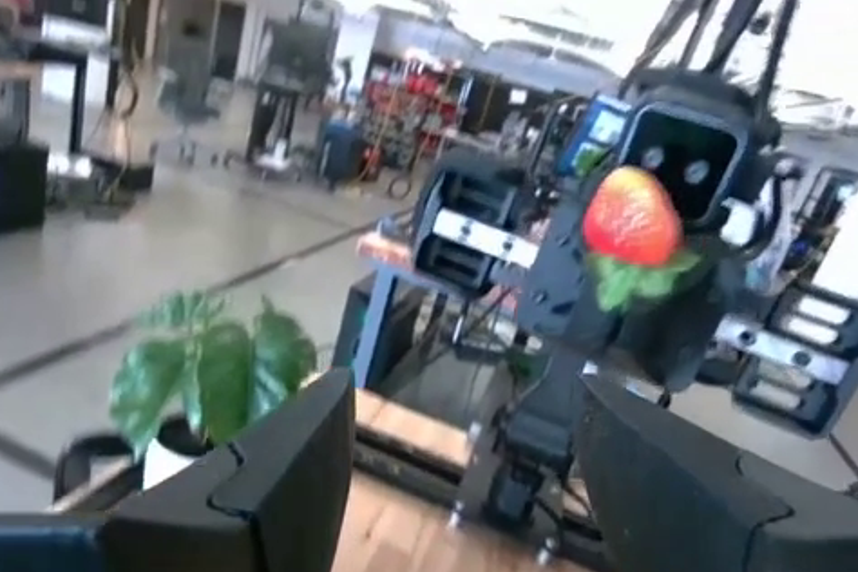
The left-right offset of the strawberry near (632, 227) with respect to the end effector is 45 millimeters to the right.
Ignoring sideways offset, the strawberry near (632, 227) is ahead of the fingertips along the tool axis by 47 millimeters.
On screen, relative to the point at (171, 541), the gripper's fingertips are higher.
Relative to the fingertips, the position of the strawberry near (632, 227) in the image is higher.
